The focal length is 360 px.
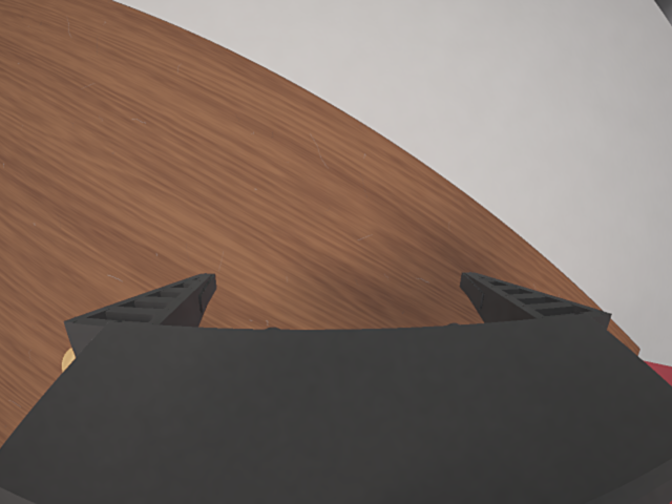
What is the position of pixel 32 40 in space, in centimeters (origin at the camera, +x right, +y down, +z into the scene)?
(-22.7, -16.2, 16.5)

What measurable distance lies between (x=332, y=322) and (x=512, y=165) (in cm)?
133.8

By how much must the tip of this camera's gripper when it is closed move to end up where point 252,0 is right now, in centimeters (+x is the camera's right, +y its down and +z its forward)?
(-28.5, -90.0, 90.1)

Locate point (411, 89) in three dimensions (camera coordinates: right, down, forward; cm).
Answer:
(27.3, -57.7, 116.8)

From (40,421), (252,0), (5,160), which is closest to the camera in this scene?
(40,421)

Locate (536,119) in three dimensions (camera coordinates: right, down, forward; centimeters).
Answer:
(89.3, -58.4, 134.1)

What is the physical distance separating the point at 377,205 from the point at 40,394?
0.875 feet

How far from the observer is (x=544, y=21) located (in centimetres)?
142.4

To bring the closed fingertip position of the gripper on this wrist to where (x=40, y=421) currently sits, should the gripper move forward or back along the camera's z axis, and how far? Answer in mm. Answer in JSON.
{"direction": "back", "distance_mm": 88}

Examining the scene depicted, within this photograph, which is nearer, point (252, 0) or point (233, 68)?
point (233, 68)

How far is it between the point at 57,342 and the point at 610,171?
218.9 centimetres

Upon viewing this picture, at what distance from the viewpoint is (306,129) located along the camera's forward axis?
22.1 cm

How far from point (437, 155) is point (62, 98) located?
1.17 m

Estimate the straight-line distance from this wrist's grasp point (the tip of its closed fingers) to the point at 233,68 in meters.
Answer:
0.17

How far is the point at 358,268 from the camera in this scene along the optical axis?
229mm

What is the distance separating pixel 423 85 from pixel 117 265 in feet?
4.12

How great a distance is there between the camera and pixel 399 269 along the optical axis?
0.777 feet

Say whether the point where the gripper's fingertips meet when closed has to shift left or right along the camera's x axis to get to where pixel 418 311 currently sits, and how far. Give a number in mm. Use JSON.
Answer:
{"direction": "right", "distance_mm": 55}

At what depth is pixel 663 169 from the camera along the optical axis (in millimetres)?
1742

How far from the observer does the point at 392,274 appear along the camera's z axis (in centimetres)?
23.5

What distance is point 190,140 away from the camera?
0.661ft

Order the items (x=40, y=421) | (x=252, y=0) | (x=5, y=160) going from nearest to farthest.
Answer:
(x=40, y=421)
(x=5, y=160)
(x=252, y=0)

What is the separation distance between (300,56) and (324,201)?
1049 millimetres

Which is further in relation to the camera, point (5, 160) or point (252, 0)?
point (252, 0)

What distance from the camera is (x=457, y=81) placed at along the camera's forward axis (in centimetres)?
122.7

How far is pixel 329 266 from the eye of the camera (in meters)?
0.22

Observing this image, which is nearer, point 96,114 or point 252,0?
point 96,114
